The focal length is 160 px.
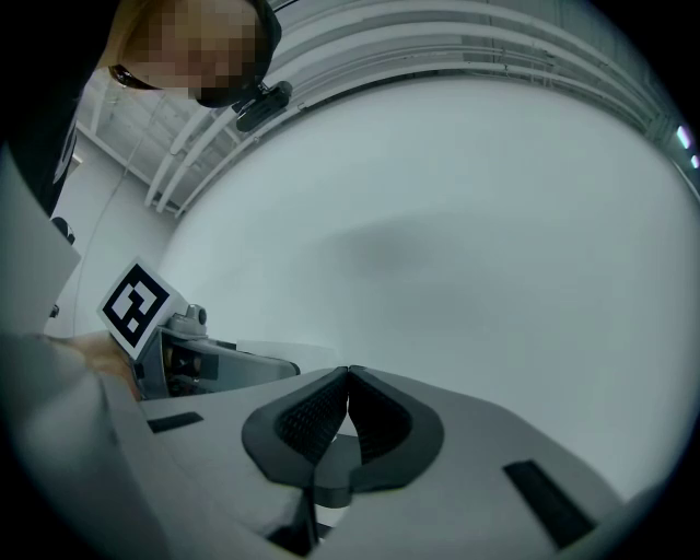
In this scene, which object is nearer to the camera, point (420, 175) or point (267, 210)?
point (420, 175)

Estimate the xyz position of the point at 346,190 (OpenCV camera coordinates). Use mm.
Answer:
(-11, -201, 338)

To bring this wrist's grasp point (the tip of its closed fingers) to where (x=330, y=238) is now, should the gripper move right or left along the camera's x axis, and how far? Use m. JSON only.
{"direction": "left", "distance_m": 0.031}

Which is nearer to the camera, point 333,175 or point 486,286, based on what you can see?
point 486,286

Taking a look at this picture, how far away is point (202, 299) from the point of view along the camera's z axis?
425 millimetres

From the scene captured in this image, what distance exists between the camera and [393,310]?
0.217 meters

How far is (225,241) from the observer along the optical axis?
0.482m

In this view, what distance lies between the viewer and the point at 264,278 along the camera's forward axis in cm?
33.3

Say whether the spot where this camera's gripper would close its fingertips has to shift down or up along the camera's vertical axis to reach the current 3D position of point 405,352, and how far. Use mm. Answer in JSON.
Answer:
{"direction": "down", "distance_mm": 37}

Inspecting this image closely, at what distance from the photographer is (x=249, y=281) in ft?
1.147

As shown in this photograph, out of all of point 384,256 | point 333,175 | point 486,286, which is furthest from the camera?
point 333,175

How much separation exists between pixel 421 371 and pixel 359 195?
12.95 inches

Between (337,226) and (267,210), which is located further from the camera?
(267,210)

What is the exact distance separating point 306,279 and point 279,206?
0.272m

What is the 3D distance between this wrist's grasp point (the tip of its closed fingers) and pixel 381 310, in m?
0.126

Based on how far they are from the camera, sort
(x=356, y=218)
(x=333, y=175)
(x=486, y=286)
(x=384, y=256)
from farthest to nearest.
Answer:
(x=333, y=175) → (x=356, y=218) → (x=384, y=256) → (x=486, y=286)

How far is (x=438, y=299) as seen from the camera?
20.0 centimetres

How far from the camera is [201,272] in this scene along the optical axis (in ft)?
1.602

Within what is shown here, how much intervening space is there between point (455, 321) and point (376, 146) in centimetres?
45.9

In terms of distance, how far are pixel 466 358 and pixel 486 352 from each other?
2.6 centimetres

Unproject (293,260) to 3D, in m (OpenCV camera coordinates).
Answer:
(-0.114, -0.041, 0.316)

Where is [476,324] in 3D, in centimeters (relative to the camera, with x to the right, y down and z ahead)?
(15.5, 5.3, 17.3)

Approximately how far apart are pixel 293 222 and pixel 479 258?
37.0 centimetres

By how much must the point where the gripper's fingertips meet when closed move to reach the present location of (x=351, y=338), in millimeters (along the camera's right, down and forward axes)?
(8, 27, 118)

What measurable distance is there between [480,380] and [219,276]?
2.065 ft

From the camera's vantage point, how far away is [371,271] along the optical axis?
0.248 metres

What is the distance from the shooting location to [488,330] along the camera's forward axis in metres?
0.164
